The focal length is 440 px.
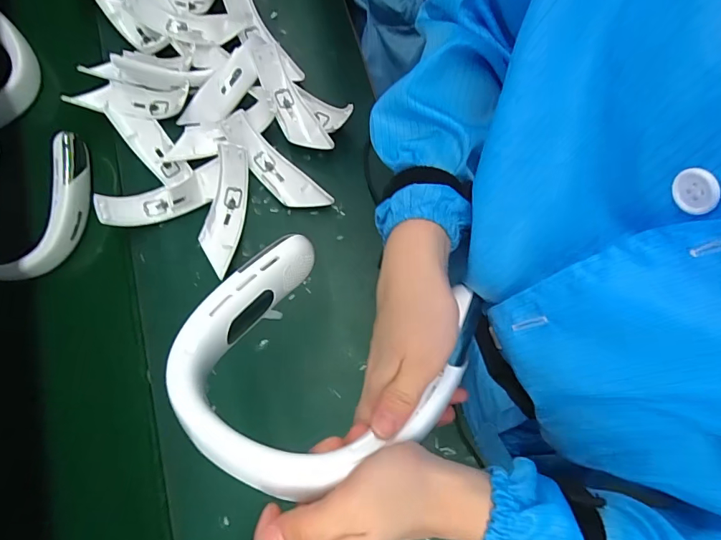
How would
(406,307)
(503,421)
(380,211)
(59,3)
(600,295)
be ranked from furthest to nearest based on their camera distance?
(59,3) → (503,421) → (380,211) → (406,307) → (600,295)

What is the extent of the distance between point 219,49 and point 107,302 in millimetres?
403

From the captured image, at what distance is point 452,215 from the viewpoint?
289 millimetres

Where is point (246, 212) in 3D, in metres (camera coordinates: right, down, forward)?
(-0.161, -0.081, 0.614)

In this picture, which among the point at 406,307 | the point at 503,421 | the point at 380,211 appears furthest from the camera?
the point at 503,421

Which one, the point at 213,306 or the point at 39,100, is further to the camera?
the point at 39,100

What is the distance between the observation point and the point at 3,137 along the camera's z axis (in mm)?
662

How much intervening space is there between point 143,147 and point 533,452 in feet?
2.051

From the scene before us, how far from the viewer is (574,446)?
29.5cm

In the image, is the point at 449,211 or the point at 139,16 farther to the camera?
the point at 139,16

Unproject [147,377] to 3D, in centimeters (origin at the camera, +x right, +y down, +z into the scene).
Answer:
(-27.9, 14.1, 57.1)

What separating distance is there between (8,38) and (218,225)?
434 millimetres

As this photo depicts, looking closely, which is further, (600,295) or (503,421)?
(503,421)

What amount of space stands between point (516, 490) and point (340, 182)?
1.496 feet

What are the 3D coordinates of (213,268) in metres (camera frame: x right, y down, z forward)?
(-0.195, -0.001, 0.578)

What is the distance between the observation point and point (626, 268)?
20.7 centimetres

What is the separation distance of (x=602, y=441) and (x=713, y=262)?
0.470 feet

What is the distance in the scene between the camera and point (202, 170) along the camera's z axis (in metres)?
0.615

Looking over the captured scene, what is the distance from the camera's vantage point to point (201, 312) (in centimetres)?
32.9

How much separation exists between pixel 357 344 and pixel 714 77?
0.455 metres

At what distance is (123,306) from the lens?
0.594 m

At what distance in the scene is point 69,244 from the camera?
589 mm

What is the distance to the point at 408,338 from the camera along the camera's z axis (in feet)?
0.848
